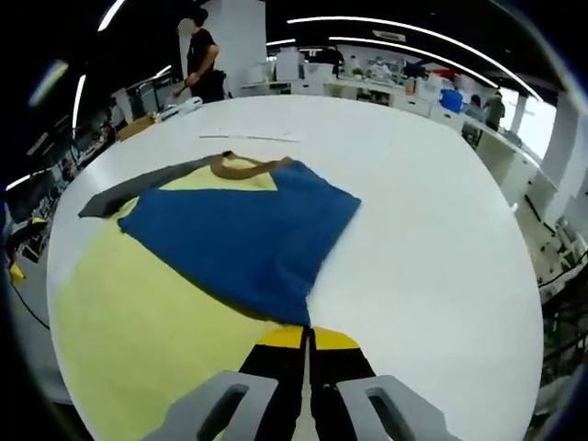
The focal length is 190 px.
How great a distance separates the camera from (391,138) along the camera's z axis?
320mm

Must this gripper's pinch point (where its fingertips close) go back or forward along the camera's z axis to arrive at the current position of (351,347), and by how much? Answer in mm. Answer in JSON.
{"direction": "back", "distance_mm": 47}

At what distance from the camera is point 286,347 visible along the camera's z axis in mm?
82

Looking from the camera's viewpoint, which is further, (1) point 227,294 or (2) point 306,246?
(2) point 306,246

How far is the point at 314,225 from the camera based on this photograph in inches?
6.94

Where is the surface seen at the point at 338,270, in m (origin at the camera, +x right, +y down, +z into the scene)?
(0.028, 0.028, 0.148)

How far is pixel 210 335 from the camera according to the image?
0.376 feet

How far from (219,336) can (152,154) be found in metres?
0.517

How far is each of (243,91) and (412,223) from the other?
291.7cm

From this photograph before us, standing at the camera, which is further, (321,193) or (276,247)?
(321,193)

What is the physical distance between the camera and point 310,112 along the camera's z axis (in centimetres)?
44.1

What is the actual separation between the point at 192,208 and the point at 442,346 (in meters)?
0.279

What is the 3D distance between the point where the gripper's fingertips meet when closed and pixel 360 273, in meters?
0.046

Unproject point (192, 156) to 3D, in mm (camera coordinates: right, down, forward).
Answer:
(-215, -152, 314)

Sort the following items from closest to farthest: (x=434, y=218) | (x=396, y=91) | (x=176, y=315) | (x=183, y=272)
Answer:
(x=176, y=315)
(x=183, y=272)
(x=434, y=218)
(x=396, y=91)

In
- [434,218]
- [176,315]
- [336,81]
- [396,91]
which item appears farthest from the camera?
[336,81]

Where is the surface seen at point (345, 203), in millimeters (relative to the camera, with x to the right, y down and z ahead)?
(44, -32, 196)

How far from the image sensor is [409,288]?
133 mm

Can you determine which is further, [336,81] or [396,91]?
[336,81]

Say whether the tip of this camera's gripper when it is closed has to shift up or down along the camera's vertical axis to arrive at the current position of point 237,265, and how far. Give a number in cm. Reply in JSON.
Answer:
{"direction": "up", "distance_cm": 3.1}

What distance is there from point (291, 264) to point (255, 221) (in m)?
0.060

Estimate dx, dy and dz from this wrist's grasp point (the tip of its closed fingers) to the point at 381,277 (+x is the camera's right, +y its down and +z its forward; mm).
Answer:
(50, -22, 14)

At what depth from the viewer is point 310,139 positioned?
12.16 inches

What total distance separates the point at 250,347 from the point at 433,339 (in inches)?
5.15

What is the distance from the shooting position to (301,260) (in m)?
0.151

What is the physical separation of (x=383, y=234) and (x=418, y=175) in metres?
0.139

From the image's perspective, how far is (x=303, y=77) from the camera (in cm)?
176.3
